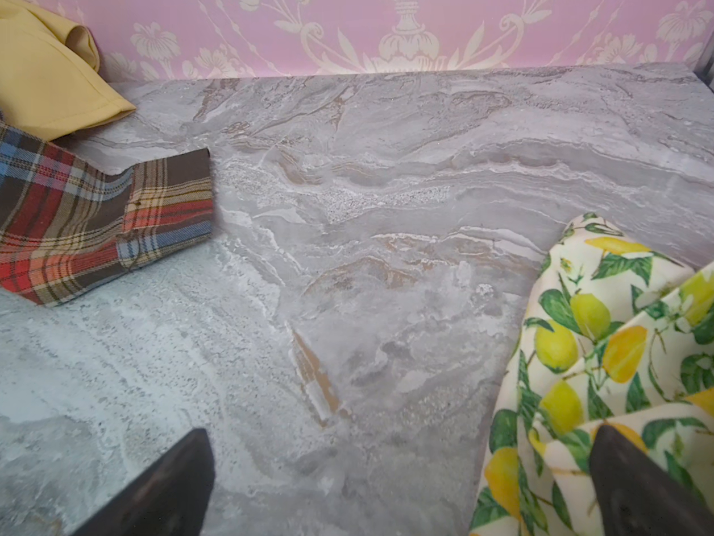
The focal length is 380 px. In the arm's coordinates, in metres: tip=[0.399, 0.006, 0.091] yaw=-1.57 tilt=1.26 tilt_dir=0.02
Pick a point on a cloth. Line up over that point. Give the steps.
Cloth: pixel (654, 332)
Spot straight below the gripper: (404, 522)
Offset right in the image ≈ 0.107 m
Offset up in the image ≈ 0.054 m
Image right, in the arm's axes = (cos(yaw), sin(yaw)) = (cos(-1.57), sin(-1.57)) = (0.001, -1.000)
Image up, in the arm's axes = (-sin(yaw), cos(yaw)) = (1.000, 0.001)
Move = offset right × image right + offset up × image up = 0.107 × (0.001, -1.000) + 0.054 × (1.000, 0.001) = (0.054, -0.107) m
Goal = tip + move = (0.399, 0.006) + (0.054, -0.107) = (0.453, -0.101) m
Length of the move = √(0.054² + (-0.107)²) = 0.120 m
Lined up before moving (within 0.02 m)? 0.120 ≥ 0.02, so no
